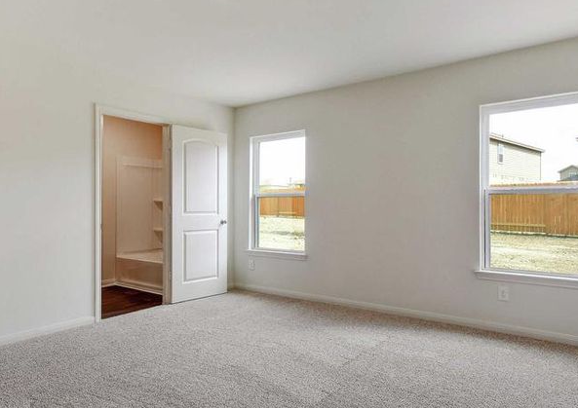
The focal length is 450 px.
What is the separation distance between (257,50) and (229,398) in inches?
102

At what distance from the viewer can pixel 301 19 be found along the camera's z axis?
3046 mm

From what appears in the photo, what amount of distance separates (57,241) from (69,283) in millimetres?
392

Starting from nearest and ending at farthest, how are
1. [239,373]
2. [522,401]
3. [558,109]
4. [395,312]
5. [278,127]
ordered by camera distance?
[522,401] → [239,373] → [558,109] → [395,312] → [278,127]

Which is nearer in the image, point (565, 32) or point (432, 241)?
point (565, 32)

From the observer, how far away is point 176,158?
16.1 feet

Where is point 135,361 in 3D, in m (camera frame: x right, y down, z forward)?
(-1.04, 1.07, 3.11)

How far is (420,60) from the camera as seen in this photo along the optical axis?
3.85 m

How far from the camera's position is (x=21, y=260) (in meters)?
3.66

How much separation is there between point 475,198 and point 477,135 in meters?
0.54

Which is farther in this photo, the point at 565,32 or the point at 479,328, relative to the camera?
the point at 479,328

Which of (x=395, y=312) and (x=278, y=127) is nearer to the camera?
(x=395, y=312)

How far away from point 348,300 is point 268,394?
2.25m

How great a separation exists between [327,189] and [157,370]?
259cm

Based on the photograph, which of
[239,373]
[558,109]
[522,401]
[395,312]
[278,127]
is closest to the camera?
[522,401]

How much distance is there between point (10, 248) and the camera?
11.8 feet

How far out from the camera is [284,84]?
4.65m

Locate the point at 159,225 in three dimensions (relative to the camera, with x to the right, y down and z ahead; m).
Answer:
(-1.89, 0.31, 6.62)

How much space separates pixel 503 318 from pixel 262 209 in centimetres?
295

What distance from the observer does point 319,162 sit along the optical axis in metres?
4.91

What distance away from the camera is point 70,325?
3981mm

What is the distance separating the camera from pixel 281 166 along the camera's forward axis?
536cm

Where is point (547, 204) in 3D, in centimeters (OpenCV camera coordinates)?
(208, 0, 353)
